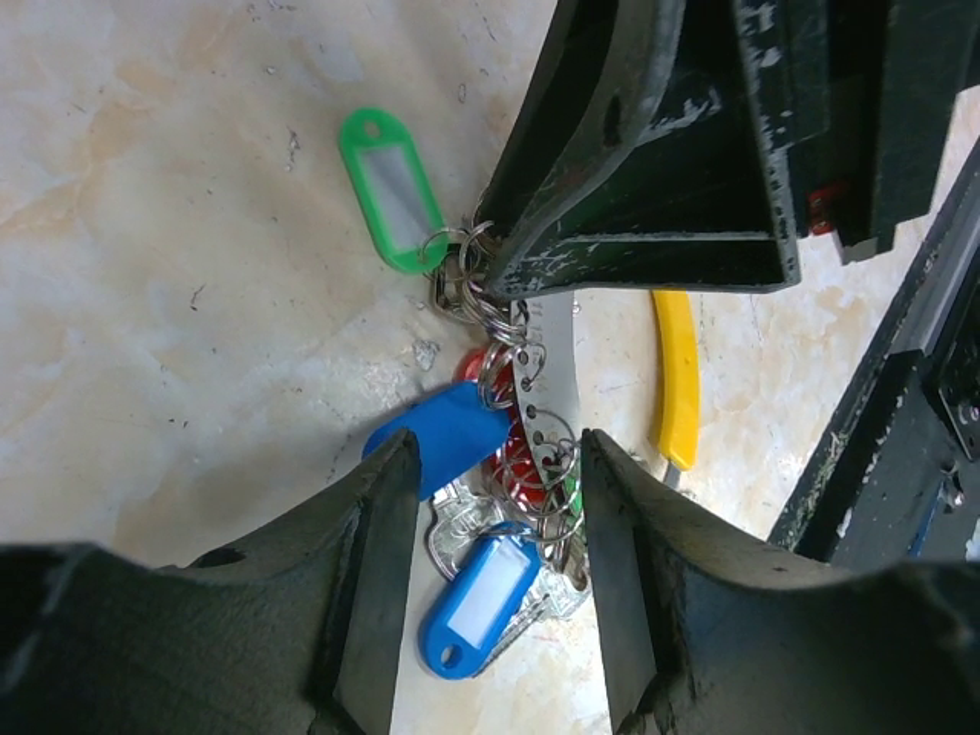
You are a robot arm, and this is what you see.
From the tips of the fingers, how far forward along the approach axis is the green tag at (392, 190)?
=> 2.6 inches
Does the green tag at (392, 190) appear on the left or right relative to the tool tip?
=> left
